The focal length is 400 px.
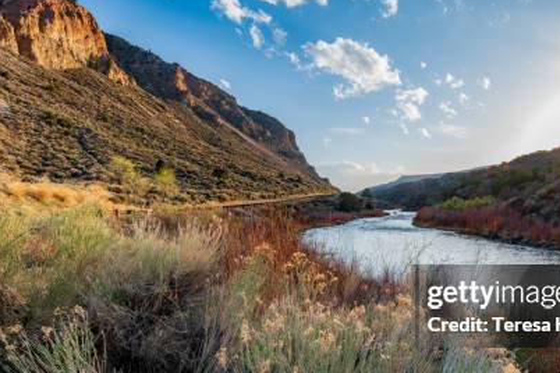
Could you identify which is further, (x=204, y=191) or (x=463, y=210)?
(x=204, y=191)

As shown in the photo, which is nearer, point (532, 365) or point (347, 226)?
point (532, 365)

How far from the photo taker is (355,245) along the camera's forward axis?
17.6 m

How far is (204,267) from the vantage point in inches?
179

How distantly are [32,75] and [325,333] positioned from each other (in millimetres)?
63102

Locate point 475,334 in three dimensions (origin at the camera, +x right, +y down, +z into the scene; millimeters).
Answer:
(1986, 1506, 3755)

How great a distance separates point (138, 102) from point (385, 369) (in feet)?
246

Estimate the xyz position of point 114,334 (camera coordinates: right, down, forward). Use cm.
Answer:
(-140, 129, 361)

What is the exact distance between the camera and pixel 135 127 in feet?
187

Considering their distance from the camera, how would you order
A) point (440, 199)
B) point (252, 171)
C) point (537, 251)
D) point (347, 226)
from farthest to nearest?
1. point (252, 171)
2. point (440, 199)
3. point (347, 226)
4. point (537, 251)

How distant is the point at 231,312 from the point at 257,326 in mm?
263

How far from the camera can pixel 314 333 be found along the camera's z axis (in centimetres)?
276

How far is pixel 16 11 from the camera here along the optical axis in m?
75.2

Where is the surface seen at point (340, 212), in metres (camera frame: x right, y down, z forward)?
(7.26, 3.08, 46.43)

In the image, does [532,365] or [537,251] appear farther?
[537,251]

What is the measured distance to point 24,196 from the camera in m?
19.6

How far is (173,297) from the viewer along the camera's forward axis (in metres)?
4.17

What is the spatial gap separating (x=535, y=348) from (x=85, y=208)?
6.07m

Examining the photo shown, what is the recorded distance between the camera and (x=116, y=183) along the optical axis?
103 feet

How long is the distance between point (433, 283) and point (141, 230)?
4228 mm

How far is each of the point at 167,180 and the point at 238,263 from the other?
1294 inches

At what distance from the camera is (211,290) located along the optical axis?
3.98m

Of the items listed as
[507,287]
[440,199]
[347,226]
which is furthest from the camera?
[440,199]
